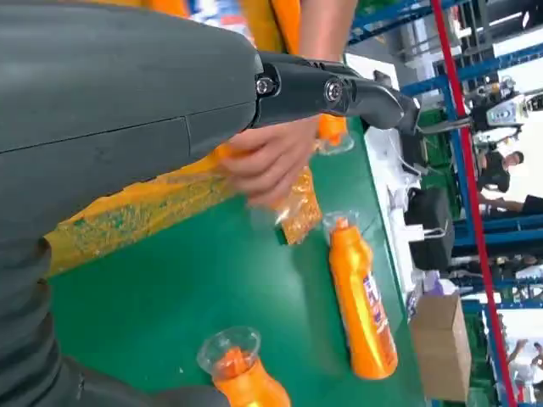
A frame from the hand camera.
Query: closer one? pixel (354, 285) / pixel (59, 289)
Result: pixel (59, 289)
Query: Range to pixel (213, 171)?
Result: around 44.5 cm
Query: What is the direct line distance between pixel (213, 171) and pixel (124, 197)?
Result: around 12.6 cm
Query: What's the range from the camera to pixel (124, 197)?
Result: around 34.2 cm
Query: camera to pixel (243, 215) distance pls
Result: around 48.2 cm
